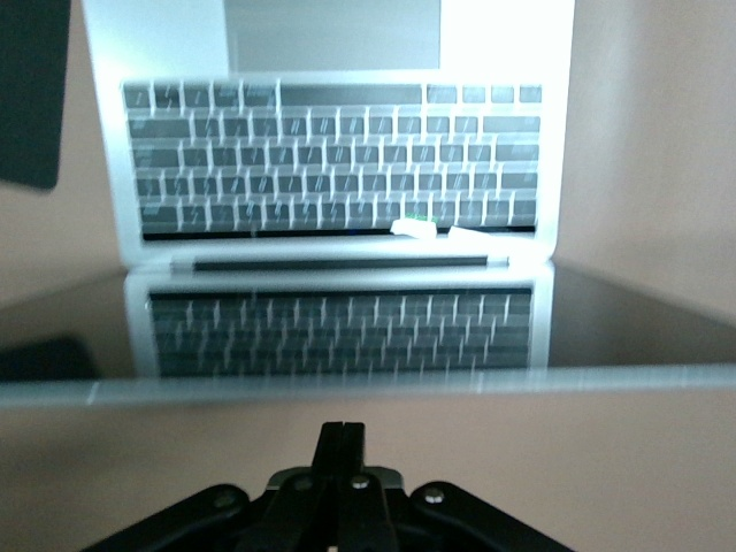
the spot at 626,458 camera range - 35.8 cm
the spot at 388,401 range from camera - 34.0 cm
more distant of the spot at 77,281 / the spot at 677,477 - The spot at 677,477
the spot at 697,508 depth (from camera) - 37.1 cm
the spot at 533,405 depth from viewpoint - 34.5 cm
the spot at 657,236 range from camera - 31.9 cm
true distance the spot at 657,236 to the spot at 677,477 - 20.5 cm
